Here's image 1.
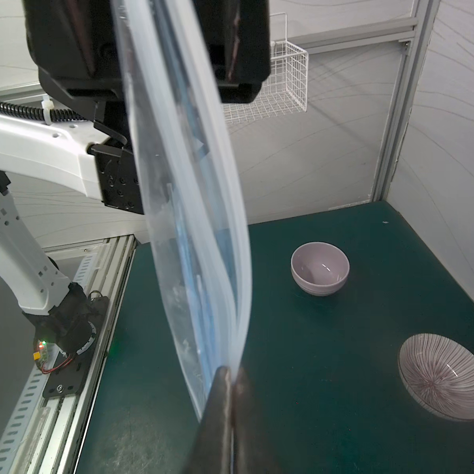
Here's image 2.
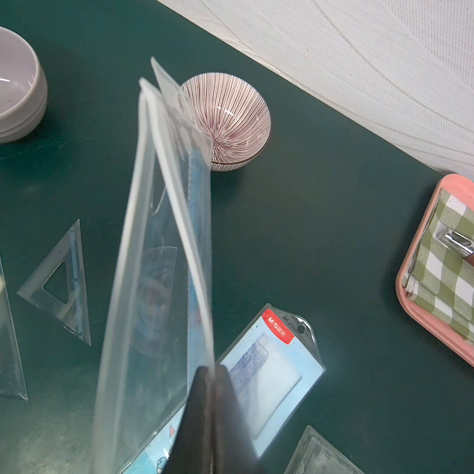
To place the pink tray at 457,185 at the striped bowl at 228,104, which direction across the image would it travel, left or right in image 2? left
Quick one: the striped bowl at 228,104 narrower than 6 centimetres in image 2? no
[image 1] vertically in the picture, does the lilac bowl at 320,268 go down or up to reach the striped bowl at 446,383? down
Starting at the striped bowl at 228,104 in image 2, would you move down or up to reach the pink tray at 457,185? down
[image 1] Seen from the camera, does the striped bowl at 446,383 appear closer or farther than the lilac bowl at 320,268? closer
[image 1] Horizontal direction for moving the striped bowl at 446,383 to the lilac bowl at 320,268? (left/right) left
